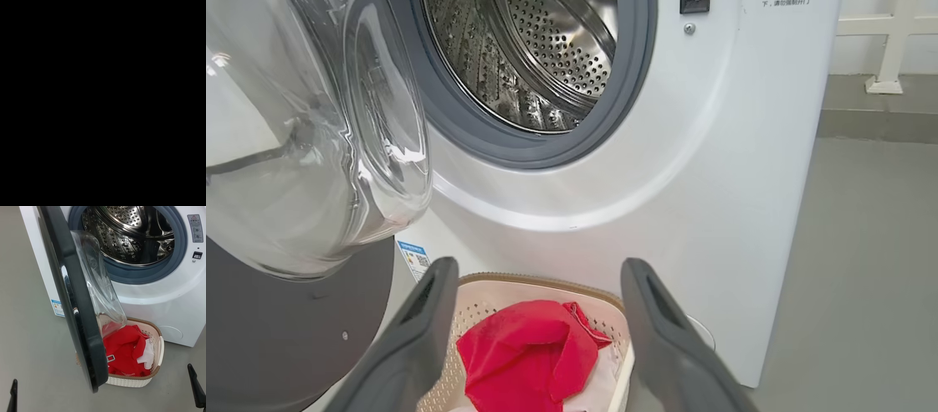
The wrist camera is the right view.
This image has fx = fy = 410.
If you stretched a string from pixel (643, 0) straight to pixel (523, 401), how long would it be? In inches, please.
About 17.1 in.
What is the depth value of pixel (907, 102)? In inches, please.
About 41.4 in.
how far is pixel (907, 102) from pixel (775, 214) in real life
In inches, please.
About 36.5 in.
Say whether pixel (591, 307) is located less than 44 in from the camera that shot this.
Yes.
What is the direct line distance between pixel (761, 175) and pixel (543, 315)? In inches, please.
About 11.4 in.
